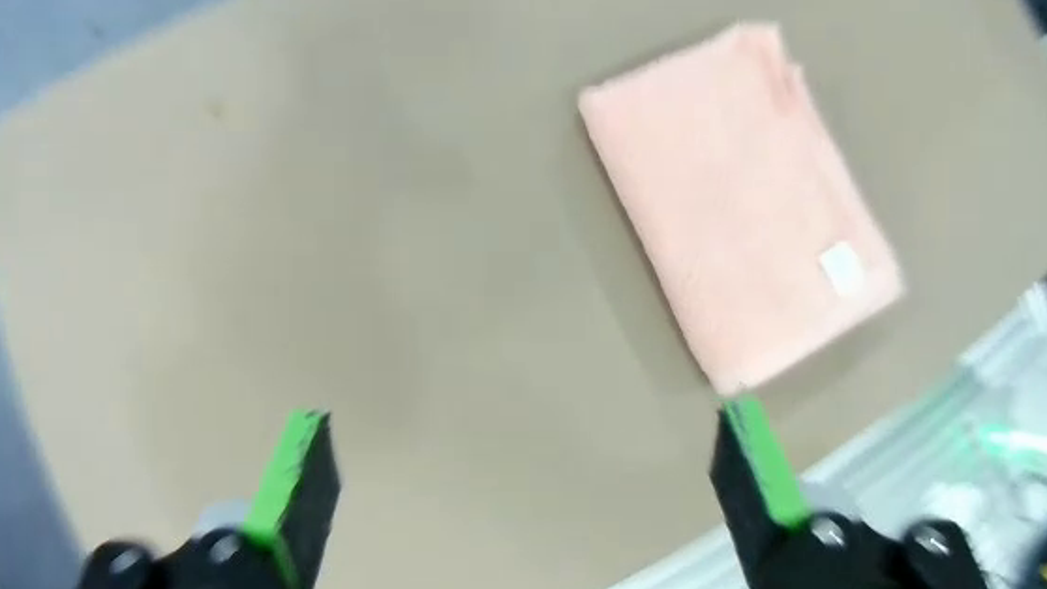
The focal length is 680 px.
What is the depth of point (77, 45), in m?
1.371
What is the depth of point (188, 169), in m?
0.510
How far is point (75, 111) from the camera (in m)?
0.504
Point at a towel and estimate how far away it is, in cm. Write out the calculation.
Position in the image: (736, 199)
Endpoints: (669, 55), (816, 349)
Size in the image = √((816 − 669)² + (349 − 55)²) = 329 px
True size ≈ 26.1 cm
Distance = focal length × true size / size in the image = 680 × 26.1 / 329 = 53.9 cm
